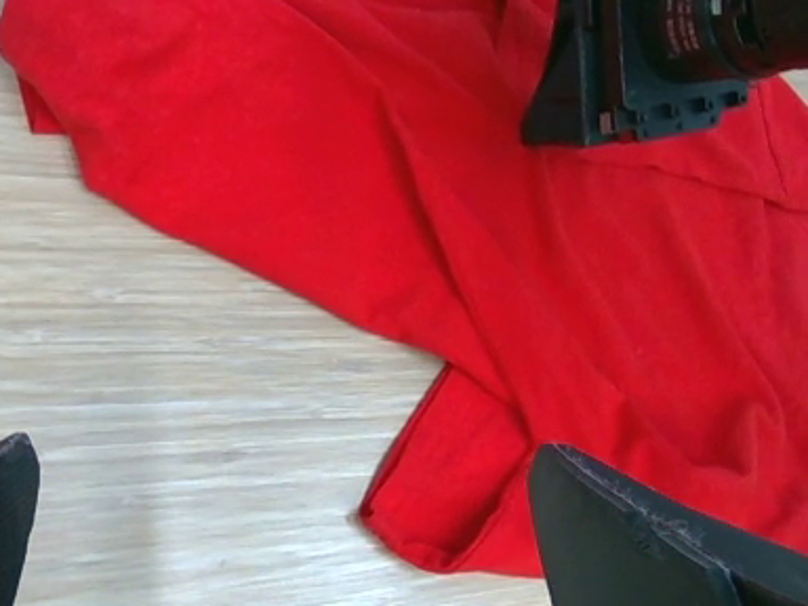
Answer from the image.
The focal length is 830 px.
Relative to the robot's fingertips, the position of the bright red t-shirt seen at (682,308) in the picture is higher.
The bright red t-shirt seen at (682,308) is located 40 centimeters from the end effector's fingertips.
